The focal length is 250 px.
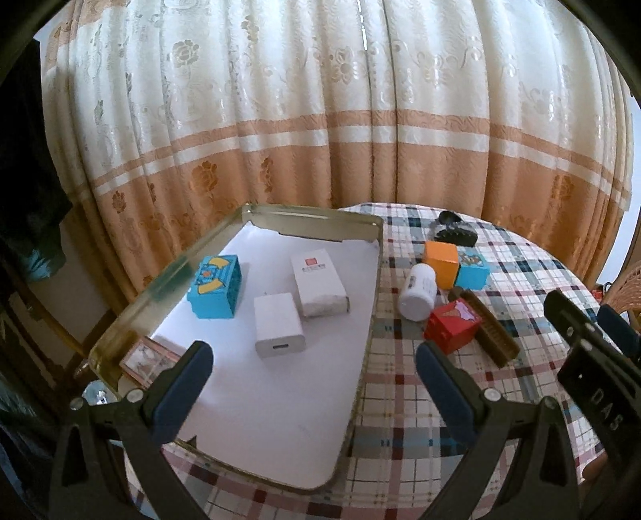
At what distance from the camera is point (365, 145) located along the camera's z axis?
41.2 centimetres

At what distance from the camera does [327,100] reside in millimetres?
386

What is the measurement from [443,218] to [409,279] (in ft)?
0.495

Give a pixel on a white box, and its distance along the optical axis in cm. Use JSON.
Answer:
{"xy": [319, 282], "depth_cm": 22.2}

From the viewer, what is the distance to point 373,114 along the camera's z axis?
1.221ft

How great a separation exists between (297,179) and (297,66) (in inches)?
10.08

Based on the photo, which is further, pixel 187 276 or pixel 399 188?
pixel 399 188

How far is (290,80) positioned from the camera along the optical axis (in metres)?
0.398

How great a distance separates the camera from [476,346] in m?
0.181

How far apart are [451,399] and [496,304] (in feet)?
0.700

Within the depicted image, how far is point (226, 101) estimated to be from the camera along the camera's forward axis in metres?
0.458

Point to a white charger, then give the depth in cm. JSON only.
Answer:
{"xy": [279, 324], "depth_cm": 18.7}

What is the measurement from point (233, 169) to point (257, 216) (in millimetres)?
317

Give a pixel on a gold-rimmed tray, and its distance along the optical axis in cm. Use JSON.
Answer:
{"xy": [361, 316], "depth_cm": 21.6}

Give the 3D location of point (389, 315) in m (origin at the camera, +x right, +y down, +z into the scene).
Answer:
(0.073, 0.041, 0.227)

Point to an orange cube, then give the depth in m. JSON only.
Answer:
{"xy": [441, 262], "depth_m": 0.229}

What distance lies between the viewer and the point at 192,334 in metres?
0.202

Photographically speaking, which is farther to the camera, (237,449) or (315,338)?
(315,338)

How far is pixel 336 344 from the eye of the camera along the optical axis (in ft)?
0.640

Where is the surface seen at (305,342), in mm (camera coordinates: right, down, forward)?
(-6, 57, 197)

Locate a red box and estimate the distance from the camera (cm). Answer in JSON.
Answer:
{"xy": [453, 326], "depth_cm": 16.9}

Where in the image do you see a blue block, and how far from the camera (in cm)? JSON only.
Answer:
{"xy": [216, 286], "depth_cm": 20.9}

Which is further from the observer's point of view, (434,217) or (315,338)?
(434,217)
